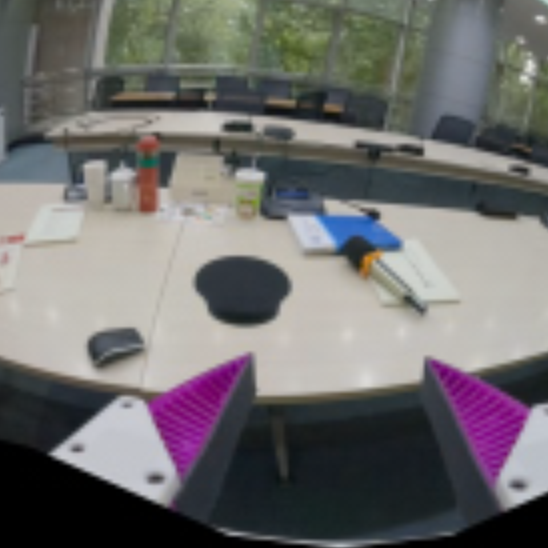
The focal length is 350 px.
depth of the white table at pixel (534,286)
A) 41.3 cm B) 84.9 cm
B
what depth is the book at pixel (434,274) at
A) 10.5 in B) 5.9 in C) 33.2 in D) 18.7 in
C
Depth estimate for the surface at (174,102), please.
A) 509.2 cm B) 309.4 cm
B
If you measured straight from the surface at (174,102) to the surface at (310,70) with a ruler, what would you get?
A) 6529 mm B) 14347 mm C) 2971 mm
C
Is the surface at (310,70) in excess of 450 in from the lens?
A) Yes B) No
B
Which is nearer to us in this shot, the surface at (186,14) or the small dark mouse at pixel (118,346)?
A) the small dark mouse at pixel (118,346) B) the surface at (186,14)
A
